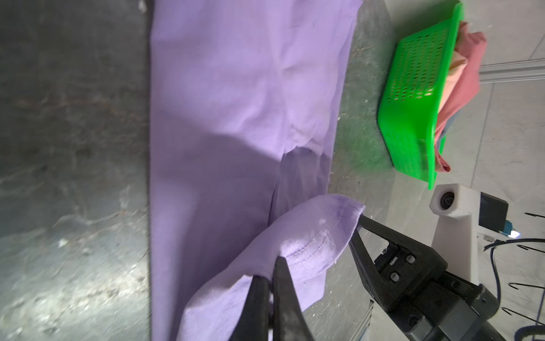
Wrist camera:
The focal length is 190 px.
What depth would a depth sensor at the camera report for the spot at (167, 18)?

Close to 10.4 cm.

How far apart are the spot at (167, 18) and the spot at (422, 150) in real space, point to point?

Looks like 44.0 cm.

camera to the spot at (111, 61) distance pls

Maybe 9.5 cm.

Say the depth of the spot at (422, 150).

36.9 cm or so.

Tell me the distance from the viewpoint to the spot at (278, 301).

6.5 cm or so.

What depth does the camera see the spot at (138, 213) at?

I'd estimate 11.3 cm.

